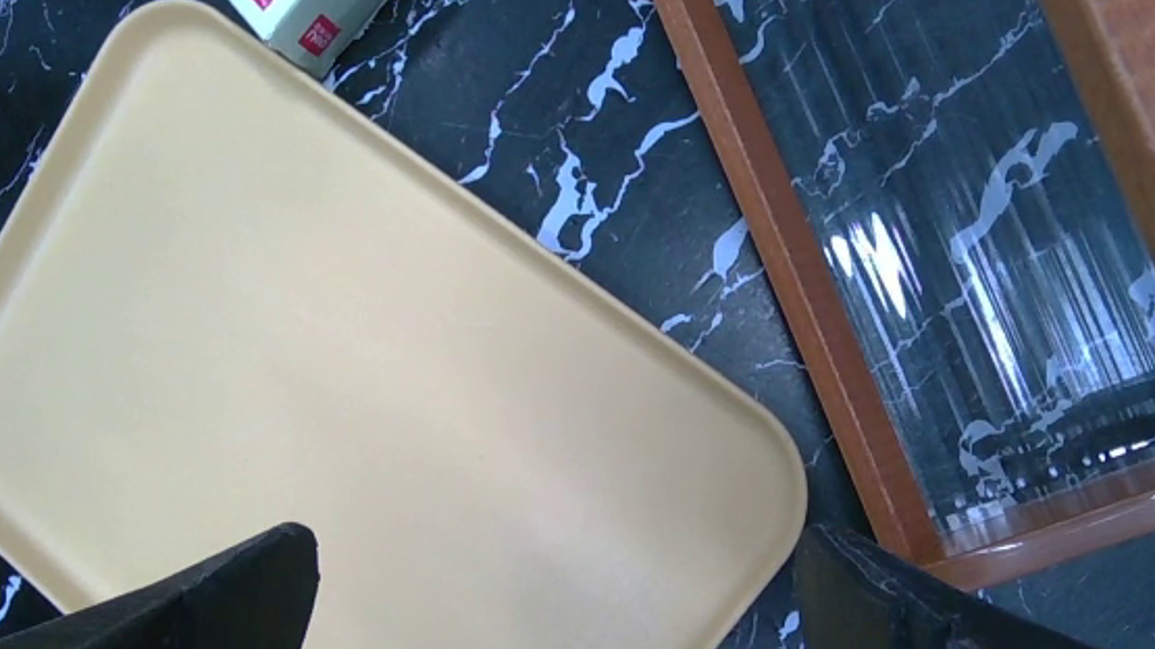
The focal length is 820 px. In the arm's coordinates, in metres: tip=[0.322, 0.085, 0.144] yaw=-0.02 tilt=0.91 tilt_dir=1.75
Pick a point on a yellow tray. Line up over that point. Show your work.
Yellow tray: pixel (238, 323)
Going straight down, the gripper lands at: (656, 500)
Gap right in the image ≈ -0.156 m
Gap up in the image ≈ 0.064 m
Image right, in the arm's axes = (cos(yaw), sin(yaw)) = (cos(-0.02), sin(-0.02)) = (1.000, -0.020)
Image up, in the arm's axes = (-sin(yaw), cos(yaw)) = (0.020, 1.000)
Move = gap right × image right + gap up × image up = -0.156 × (1.000, -0.020) + 0.064 × (0.020, 1.000) = (-0.155, 0.067) m
Goal = tip + move = (0.322, 0.085) + (-0.155, 0.067) = (0.167, 0.152) m
Length of the move = √((-0.155)² + 0.067²) = 0.169 m
Lined up before the move (within 0.02 m)? 0.169 ≥ 0.02, so no
